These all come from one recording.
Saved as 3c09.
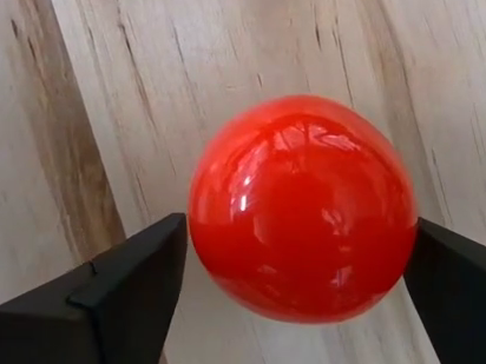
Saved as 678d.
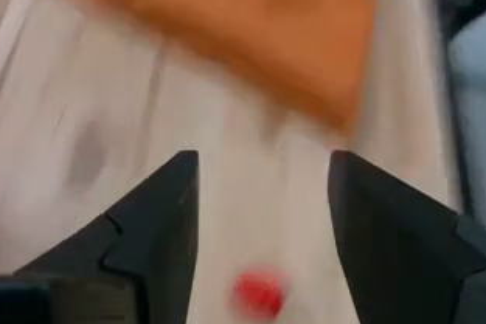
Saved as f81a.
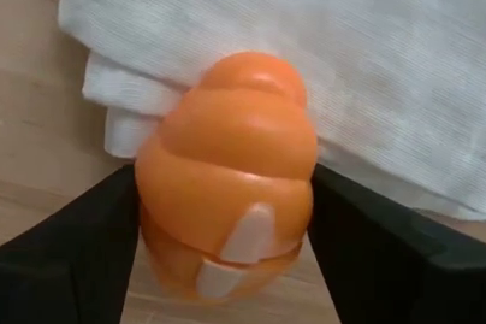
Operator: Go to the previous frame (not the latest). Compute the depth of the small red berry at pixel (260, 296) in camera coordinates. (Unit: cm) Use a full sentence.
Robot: Relative to the camera, the small red berry at pixel (260, 296) sits at a depth of 25.2 centimetres.
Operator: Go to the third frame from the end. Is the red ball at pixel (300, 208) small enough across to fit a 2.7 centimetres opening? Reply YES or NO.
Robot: NO.
